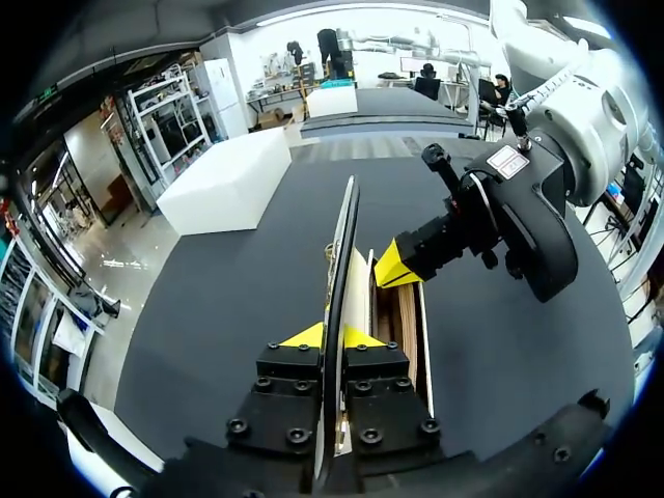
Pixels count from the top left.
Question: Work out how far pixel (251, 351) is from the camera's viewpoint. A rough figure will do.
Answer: Maybe 32 cm.

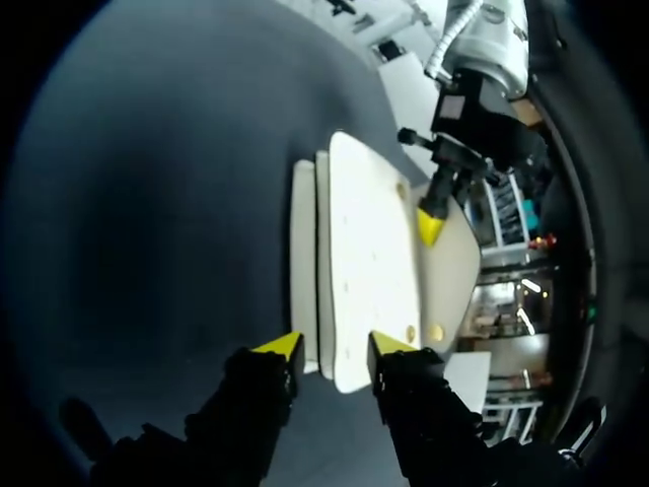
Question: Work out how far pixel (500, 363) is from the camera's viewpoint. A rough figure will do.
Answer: Maybe 271 cm.

